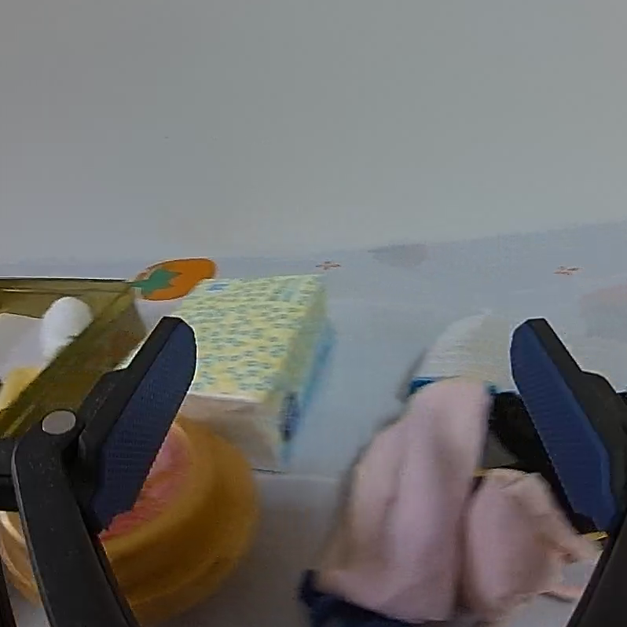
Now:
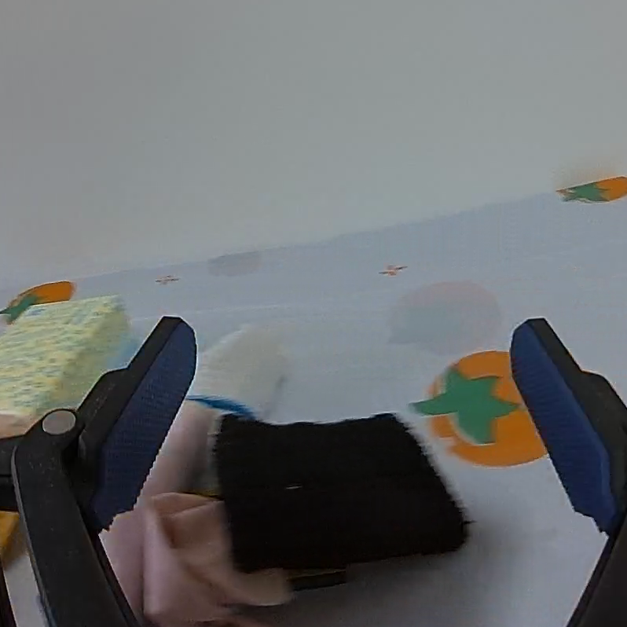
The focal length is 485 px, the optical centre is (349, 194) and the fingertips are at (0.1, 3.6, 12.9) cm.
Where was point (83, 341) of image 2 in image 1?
[299, 319]
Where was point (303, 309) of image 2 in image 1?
[492, 301]
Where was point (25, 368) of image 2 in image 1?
[239, 347]
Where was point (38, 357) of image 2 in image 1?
[252, 335]
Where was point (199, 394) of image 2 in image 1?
[453, 374]
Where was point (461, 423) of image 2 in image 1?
out of view
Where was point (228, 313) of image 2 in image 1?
[406, 301]
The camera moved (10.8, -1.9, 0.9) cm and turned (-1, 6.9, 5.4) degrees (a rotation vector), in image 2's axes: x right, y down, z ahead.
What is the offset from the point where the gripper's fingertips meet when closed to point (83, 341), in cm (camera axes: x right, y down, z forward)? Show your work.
Same point in image 1: (299, 319)
Lens distortion: too large to triangulate
Depth ≈ 25.1 cm
Right of the camera ≈ -16.1 cm
Down from the camera ≈ 8.8 cm
From the fingertips = (right, down, depth) − fingertips = (-16.1, 8.8, 25.1) − (0.1, 3.6, 12.9) = (-16.2, 5.2, 12.2) cm
Would the fingertips close on that exact spot? no
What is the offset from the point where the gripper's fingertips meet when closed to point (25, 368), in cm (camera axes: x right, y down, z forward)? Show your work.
Same point in image 1: (239, 347)
Lens distortion: too large to triangulate
Depth ≈ 21.5 cm
Right of the camera ≈ -18.3 cm
Down from the camera ≈ 9.8 cm
From the fingertips = (right, down, depth) − fingertips = (-18.3, 9.8, 21.5) − (0.1, 3.6, 12.9) = (-18.4, 6.2, 8.6) cm
Would the fingertips close on that exact spot? no
